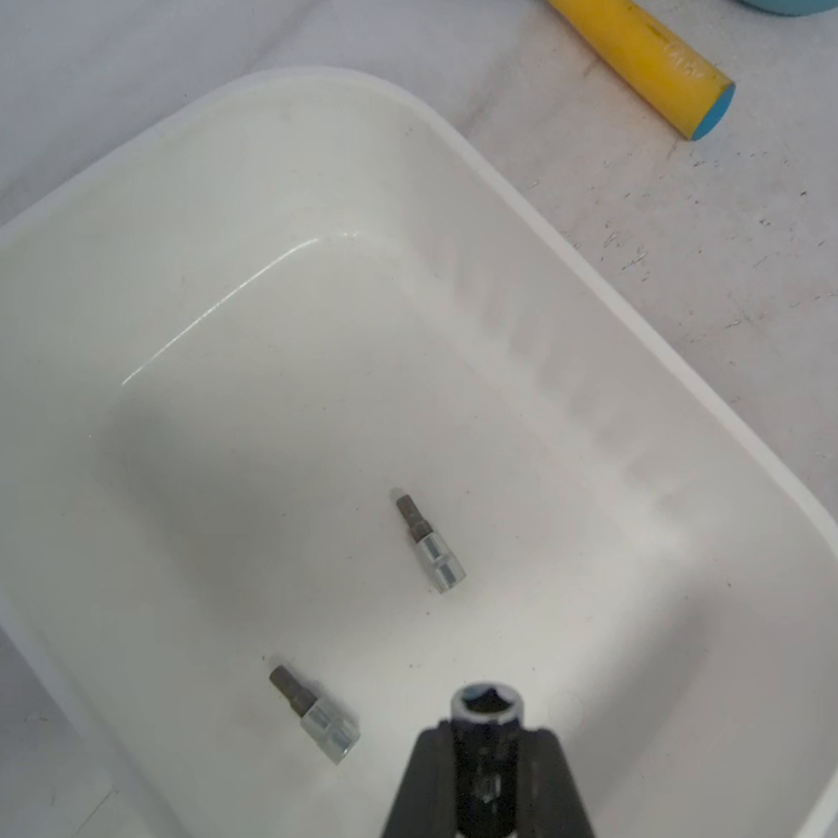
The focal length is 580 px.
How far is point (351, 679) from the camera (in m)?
0.191
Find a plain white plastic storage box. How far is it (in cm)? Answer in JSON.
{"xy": [284, 322], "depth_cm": 21.8}
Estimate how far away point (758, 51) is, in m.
0.280
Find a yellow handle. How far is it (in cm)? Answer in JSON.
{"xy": [654, 59], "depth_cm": 24.5}
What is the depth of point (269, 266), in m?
0.219
